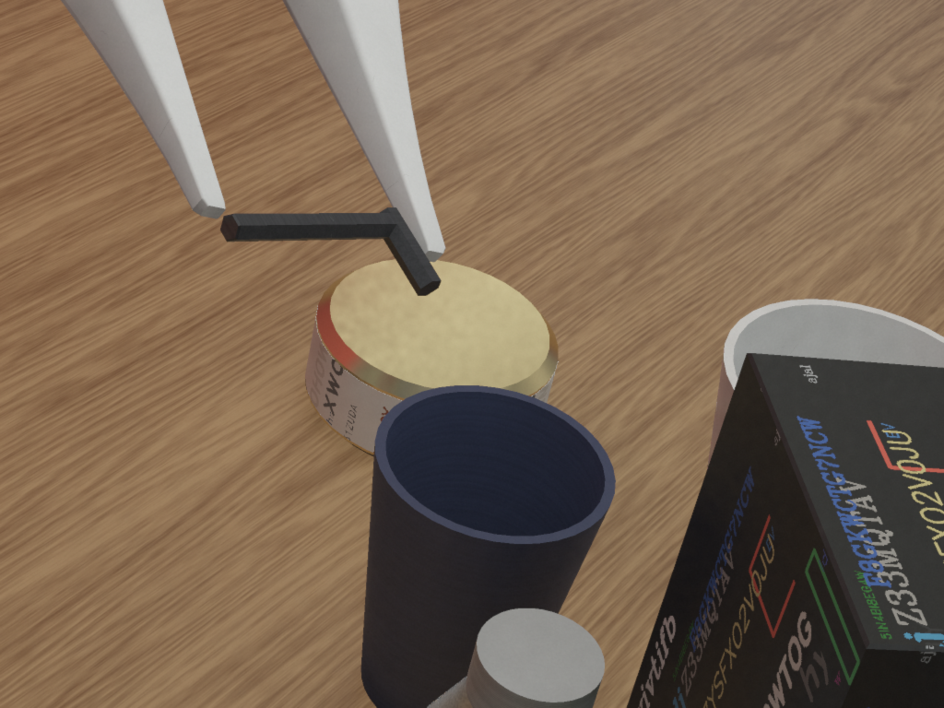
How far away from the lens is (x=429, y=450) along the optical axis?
592 millimetres

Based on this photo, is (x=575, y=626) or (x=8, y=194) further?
(x=8, y=194)

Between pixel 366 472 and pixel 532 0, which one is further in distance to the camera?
pixel 532 0

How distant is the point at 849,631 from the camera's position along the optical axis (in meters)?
0.417

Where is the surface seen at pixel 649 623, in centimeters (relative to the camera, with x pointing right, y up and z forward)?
(5.7, -8.6, 65.2)

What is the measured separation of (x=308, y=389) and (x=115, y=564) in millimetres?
108

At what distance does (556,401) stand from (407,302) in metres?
0.070

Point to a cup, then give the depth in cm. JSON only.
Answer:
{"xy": [456, 568], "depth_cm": 54.6}

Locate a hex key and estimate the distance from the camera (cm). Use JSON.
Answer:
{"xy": [340, 229], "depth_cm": 42.8}

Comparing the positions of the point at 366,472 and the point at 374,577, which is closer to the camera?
the point at 374,577

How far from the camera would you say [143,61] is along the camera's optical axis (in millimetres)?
416

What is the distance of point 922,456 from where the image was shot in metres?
0.464

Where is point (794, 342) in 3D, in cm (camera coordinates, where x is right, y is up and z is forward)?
(10.3, 0.4, 65.6)

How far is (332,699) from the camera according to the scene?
599 millimetres

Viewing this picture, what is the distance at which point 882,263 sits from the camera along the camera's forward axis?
0.863m

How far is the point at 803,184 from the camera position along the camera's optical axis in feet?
2.968

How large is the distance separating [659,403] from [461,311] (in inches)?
3.50

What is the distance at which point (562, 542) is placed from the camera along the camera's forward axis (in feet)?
1.785

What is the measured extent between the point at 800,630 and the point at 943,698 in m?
0.035
